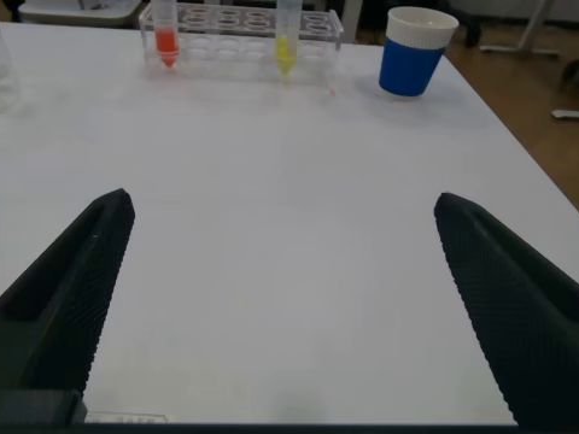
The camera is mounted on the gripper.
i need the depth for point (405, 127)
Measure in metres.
Around 0.463 m.

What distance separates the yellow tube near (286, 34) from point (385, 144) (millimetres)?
Looks like 176 mm.

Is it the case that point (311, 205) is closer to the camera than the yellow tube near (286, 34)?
yes

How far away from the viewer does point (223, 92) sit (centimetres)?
48.1 cm, roughly.

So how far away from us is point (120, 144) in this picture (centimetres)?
Point (120, 144) sits about 38.1 cm away.

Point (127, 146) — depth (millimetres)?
Its depth is about 379 mm.

